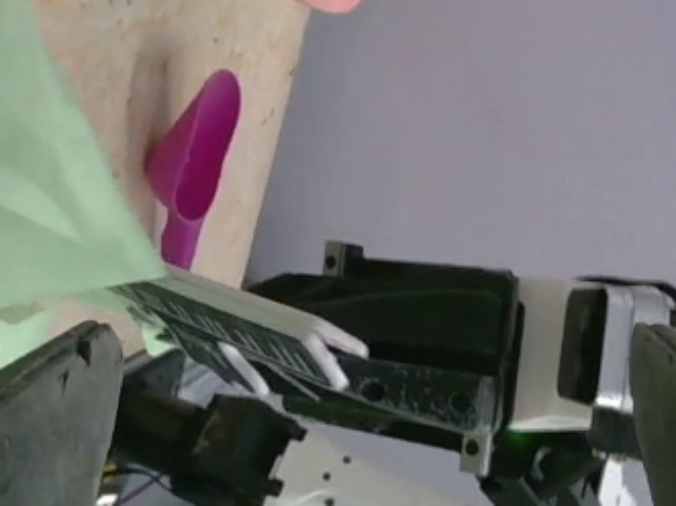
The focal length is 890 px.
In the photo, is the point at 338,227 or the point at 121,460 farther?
the point at 338,227

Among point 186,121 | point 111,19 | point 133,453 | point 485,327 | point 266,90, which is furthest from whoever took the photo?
point 266,90

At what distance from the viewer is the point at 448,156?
944 millimetres

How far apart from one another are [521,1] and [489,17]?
37 mm

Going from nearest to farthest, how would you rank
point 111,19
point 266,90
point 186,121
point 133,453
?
point 111,19 → point 186,121 → point 133,453 → point 266,90

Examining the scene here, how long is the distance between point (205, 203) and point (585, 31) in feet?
1.47

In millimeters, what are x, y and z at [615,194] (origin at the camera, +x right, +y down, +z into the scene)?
(288, -61, 901)

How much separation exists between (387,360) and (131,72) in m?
0.34

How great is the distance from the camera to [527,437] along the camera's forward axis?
0.44m

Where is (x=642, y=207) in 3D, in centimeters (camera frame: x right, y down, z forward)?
(31.4, -4.8, 89.5)

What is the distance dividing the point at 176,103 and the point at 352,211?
1.148ft

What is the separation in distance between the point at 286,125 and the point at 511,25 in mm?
269

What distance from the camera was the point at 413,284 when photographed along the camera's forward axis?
1.135ft

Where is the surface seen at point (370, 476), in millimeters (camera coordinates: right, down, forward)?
(26, 170, 679)

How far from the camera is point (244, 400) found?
0.70 metres

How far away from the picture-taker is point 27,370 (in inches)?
4.58

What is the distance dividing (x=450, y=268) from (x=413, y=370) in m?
0.04

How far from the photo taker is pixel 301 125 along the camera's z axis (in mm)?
984

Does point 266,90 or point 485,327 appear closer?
point 485,327

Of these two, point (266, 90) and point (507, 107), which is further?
point (507, 107)

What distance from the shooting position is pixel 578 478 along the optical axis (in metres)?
0.45

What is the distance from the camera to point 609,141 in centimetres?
89.4

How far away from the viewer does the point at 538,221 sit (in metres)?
0.93
